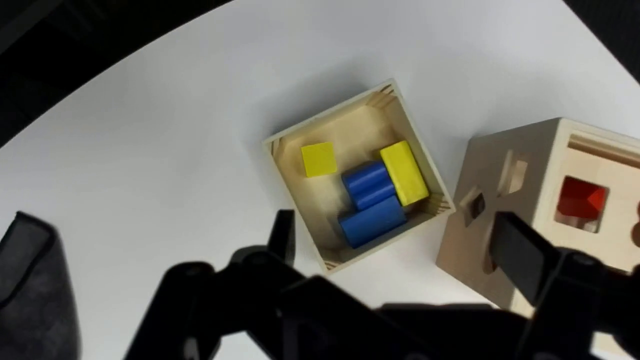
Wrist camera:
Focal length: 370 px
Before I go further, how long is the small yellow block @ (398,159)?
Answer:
2.3 inches
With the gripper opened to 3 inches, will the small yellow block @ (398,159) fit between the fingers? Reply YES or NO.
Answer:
YES
